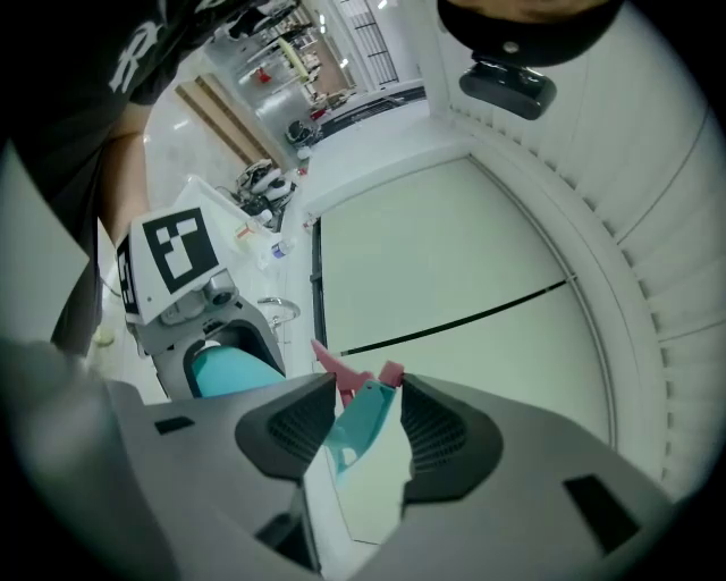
Input: How far away from the viewer does the spot at pixel column 269, row 176 sit?
Output: ~1.76 m.
Input: Depth to the spot at pixel column 410, row 309, please.
Output: ~1.27 m.
Input: Do you have the bottle in sight? (yes/no)
Output: Yes.
